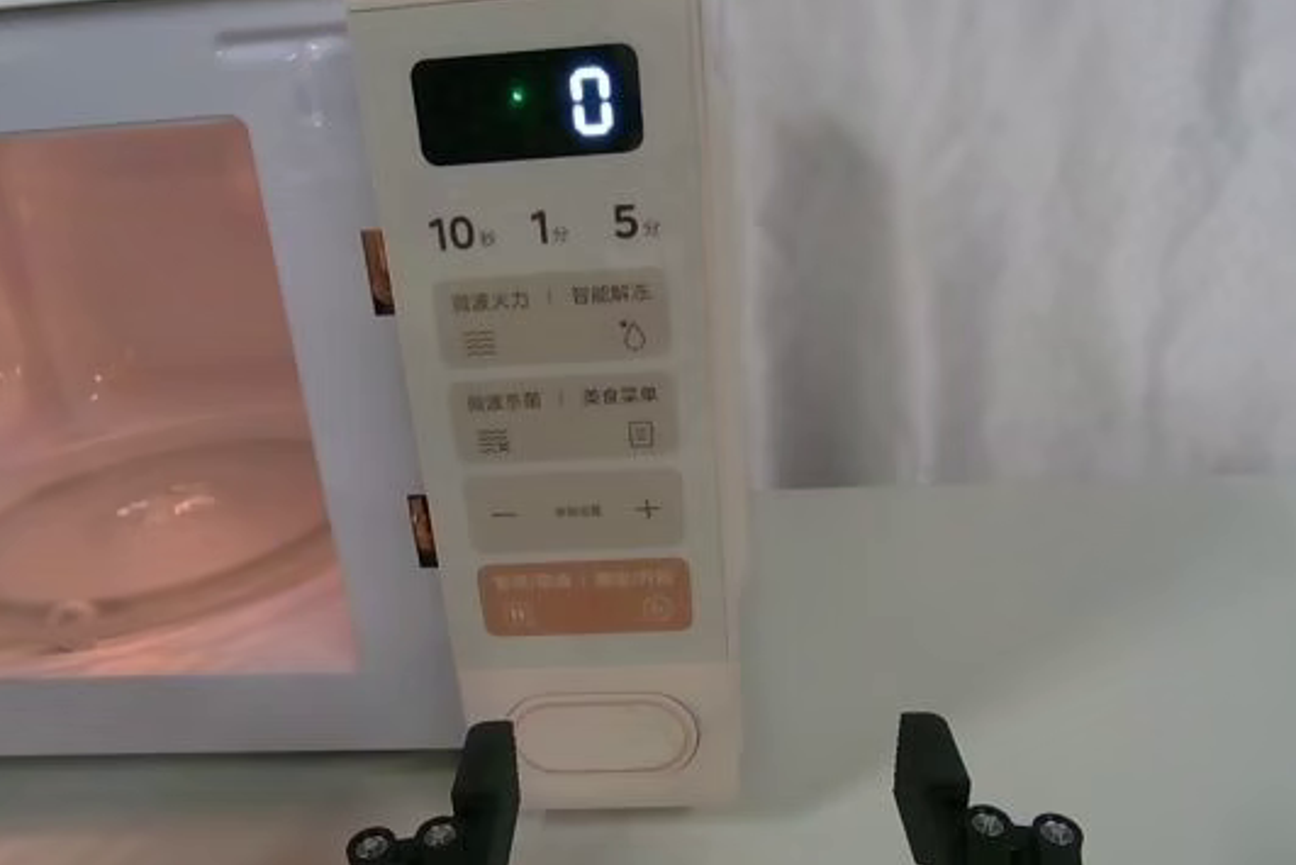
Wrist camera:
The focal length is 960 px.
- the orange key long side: 59 mm
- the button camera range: 285 mm
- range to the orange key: 268 mm
